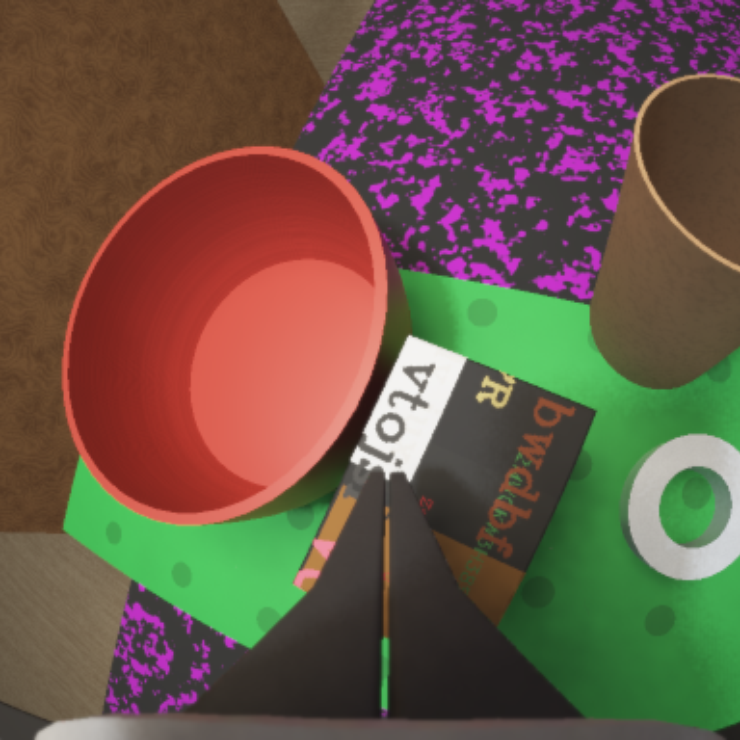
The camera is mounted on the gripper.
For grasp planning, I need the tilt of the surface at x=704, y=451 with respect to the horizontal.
0 degrees.
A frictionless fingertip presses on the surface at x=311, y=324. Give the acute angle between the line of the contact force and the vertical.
0 degrees.
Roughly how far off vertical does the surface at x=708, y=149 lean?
0 degrees.
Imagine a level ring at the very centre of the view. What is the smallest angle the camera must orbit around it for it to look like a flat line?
67 degrees.
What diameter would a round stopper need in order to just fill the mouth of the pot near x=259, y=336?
5 inches.
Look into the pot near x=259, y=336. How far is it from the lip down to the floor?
3 inches.
